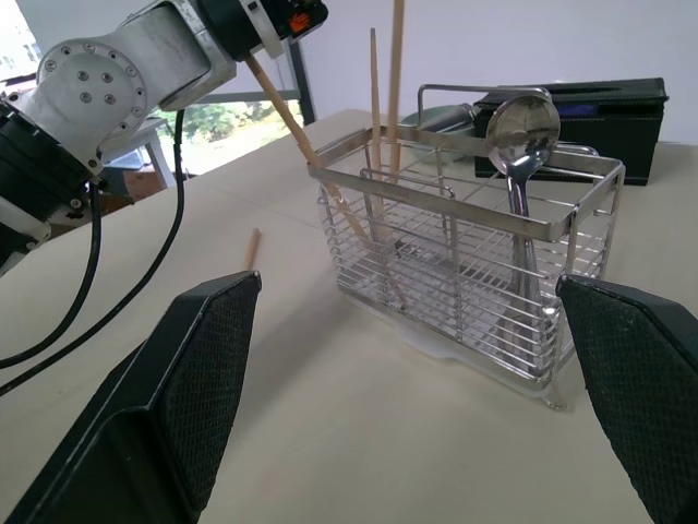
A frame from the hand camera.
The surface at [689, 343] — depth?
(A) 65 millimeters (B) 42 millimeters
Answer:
A
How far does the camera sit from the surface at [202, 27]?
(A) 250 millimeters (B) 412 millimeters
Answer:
A
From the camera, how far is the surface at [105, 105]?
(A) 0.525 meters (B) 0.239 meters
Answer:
B
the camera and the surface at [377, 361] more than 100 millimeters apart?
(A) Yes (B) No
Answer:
A
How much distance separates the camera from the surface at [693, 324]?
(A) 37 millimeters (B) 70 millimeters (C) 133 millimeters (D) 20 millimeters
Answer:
B
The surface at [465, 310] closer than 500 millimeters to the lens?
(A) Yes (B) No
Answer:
A
